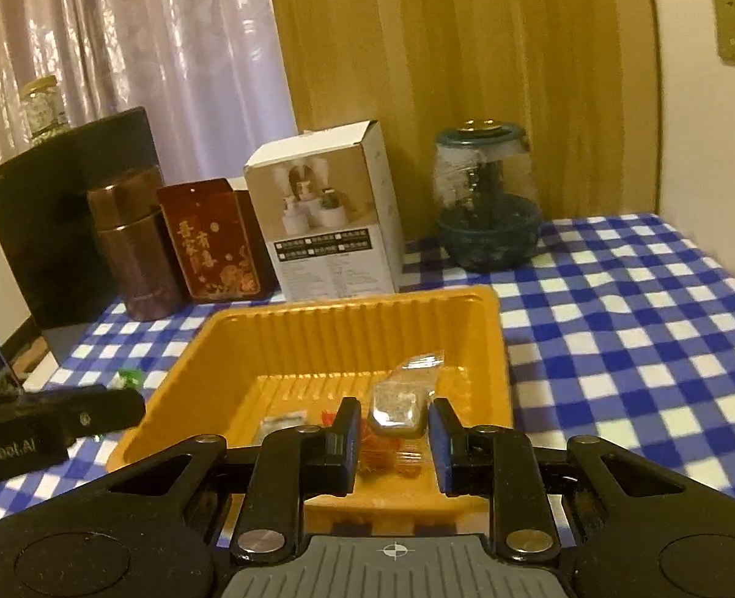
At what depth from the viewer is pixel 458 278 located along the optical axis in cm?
53.4

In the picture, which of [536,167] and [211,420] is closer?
[211,420]

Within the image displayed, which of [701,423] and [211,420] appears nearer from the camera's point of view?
[701,423]

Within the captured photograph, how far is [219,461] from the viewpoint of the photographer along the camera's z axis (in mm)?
85

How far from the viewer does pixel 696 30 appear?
37.3 centimetres

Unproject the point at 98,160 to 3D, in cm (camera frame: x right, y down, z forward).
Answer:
(-51.4, -26.0, 73.2)

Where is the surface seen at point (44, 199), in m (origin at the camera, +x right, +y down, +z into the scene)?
(-0.630, -0.189, 0.710)

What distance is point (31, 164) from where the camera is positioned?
26.59 inches

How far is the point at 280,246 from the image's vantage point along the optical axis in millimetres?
508

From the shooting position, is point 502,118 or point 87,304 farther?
point 87,304

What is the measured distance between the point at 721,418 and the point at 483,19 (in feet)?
1.685

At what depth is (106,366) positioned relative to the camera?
20.02 inches

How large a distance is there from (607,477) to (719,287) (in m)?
0.487

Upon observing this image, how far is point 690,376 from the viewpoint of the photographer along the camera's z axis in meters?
0.315

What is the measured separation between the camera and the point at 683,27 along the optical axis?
1.309 feet

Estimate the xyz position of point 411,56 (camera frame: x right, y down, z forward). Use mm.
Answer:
(51, -304, 516)

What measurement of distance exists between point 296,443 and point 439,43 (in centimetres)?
55.3

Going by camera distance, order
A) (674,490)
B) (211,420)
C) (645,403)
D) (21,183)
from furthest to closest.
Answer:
(21,183), (211,420), (645,403), (674,490)

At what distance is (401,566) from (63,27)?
6.173ft

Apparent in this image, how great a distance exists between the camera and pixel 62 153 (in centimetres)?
66.4

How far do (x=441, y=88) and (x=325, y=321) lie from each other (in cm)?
33.9

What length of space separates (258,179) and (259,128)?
1.074 metres

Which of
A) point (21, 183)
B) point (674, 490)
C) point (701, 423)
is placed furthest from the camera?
point (21, 183)
